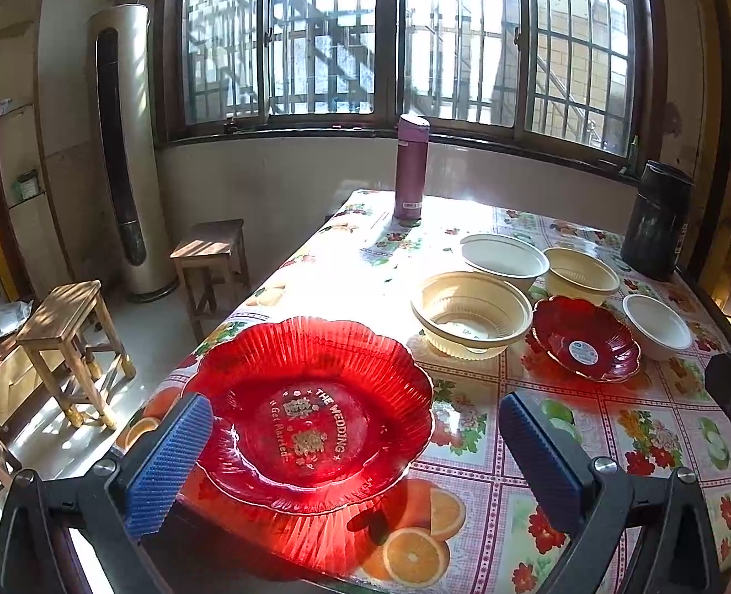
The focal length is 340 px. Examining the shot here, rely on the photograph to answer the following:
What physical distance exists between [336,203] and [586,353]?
4.592 ft

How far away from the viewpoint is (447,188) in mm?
1413

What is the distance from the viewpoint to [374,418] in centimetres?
28.9

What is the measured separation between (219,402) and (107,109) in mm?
1788

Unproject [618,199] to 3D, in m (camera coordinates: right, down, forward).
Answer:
(1.151, -0.437, 1.180)

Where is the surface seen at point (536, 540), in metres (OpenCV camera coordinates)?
(0.128, 0.179, 0.180)

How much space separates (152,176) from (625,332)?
206.2 cm

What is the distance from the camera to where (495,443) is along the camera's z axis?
26.6 cm

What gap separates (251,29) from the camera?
1303mm

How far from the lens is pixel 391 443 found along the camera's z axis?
26.1 cm

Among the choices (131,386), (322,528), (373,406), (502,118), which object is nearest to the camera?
(322,528)

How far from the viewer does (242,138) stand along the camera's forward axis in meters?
1.52

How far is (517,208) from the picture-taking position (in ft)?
4.46

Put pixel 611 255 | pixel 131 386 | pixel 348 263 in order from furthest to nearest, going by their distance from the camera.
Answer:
pixel 131 386 > pixel 611 255 > pixel 348 263

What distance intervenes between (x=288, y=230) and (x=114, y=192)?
1007 mm

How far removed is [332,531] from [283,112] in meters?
1.81

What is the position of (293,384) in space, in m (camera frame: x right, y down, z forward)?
(-0.070, 0.085, 0.319)

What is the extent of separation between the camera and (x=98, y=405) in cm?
91.6

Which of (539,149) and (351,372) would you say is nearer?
(351,372)

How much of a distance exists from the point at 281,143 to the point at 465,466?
1602mm

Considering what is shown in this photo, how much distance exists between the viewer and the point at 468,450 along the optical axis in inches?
10.24

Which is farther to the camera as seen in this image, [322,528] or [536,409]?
[322,528]

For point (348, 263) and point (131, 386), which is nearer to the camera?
point (348, 263)
